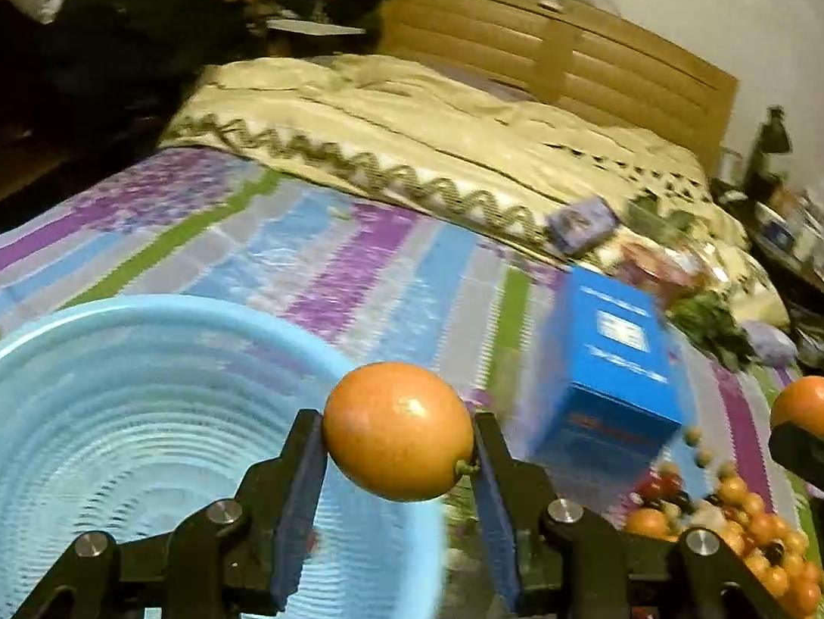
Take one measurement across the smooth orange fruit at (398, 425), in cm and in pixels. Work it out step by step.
Real size: about 3.5 cm
Edge pixels: (394, 361), (403, 502)
Size in the image = sqrt((403 - 394)^2 + (502 - 361)^2) = 141 px
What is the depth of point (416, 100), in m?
1.167
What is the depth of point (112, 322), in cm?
32.8
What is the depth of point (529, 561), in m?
0.068
